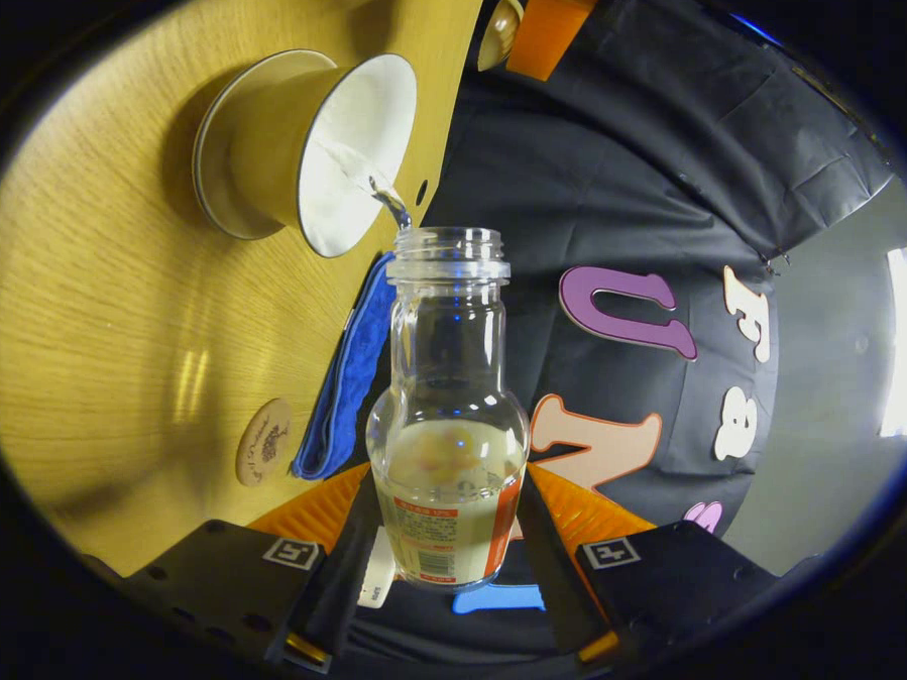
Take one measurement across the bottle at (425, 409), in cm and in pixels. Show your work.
True size ≈ 5.0 cm
Edge pixels: (371, 409), (522, 409)
Apparent size = 522 − 371 = 151 px
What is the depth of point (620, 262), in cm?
72.9
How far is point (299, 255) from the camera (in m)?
0.239
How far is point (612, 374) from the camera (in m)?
0.624
